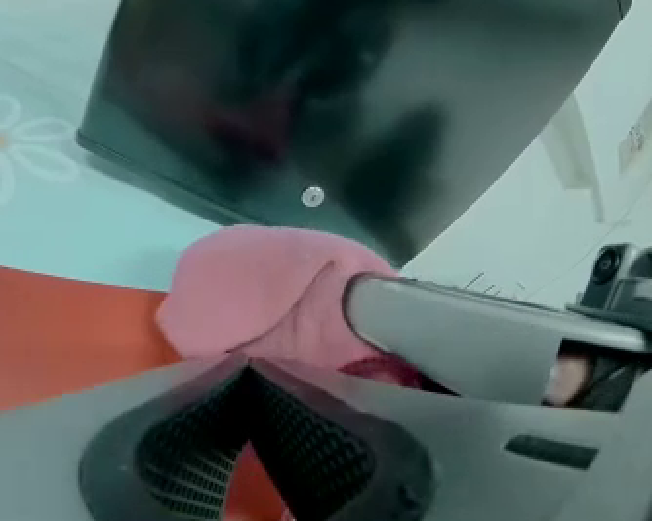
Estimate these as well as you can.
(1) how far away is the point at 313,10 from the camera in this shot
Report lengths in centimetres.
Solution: 15.0
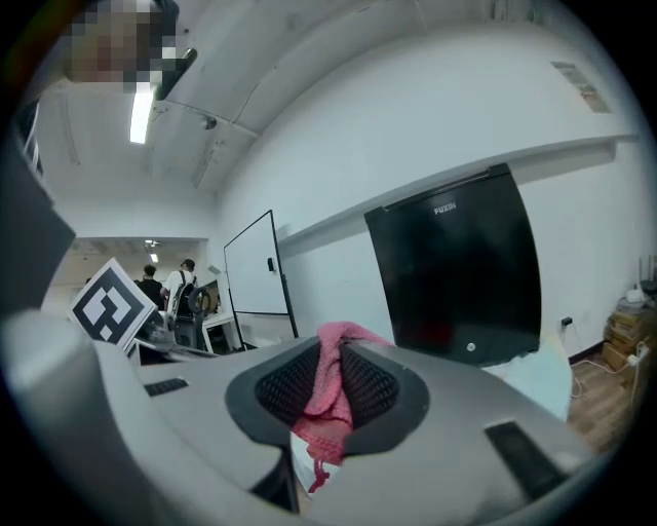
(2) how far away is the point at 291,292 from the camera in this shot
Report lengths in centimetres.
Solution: 155.1
